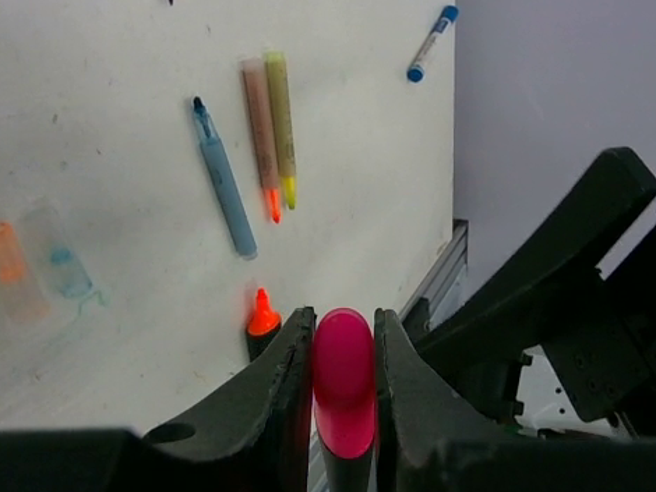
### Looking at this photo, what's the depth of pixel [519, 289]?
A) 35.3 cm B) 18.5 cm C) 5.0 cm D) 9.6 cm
B

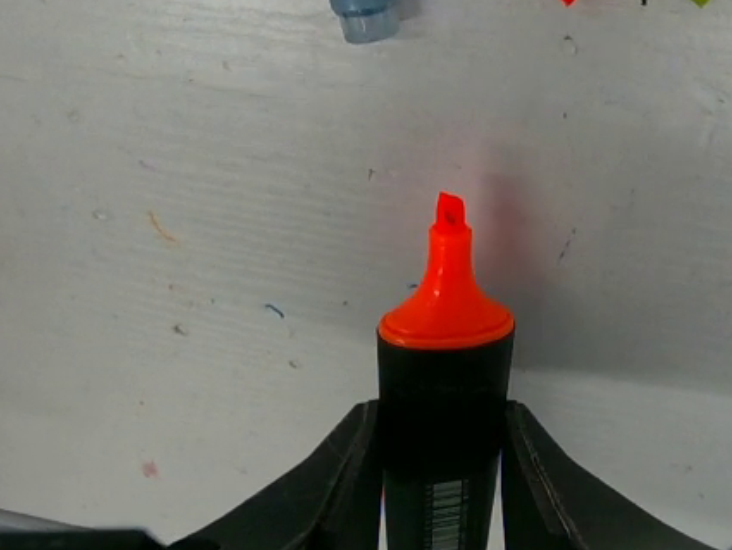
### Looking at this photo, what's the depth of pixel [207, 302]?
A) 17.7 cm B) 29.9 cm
A

